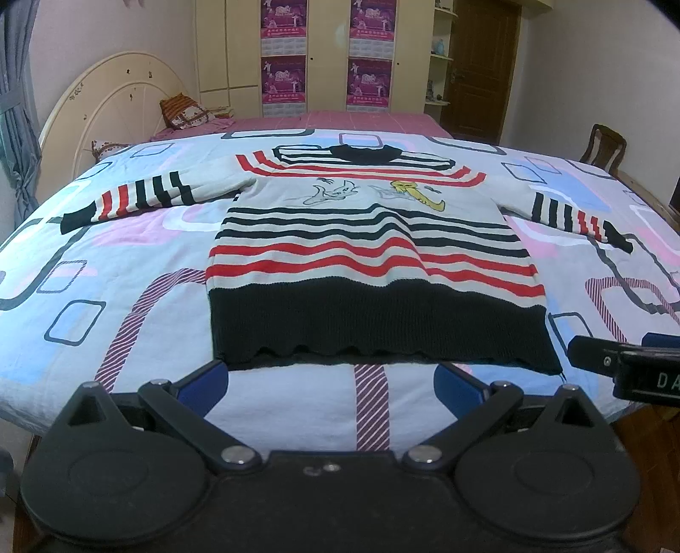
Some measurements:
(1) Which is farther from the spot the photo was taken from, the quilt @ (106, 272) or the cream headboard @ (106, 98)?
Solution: The cream headboard
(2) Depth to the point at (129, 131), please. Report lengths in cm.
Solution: 126.6 cm
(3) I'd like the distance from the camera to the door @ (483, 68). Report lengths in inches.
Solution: 96.8 in
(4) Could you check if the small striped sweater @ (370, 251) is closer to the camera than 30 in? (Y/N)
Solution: Y
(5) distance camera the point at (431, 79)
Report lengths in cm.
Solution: 255.2 cm
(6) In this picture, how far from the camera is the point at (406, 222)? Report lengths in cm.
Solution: 40.8 cm
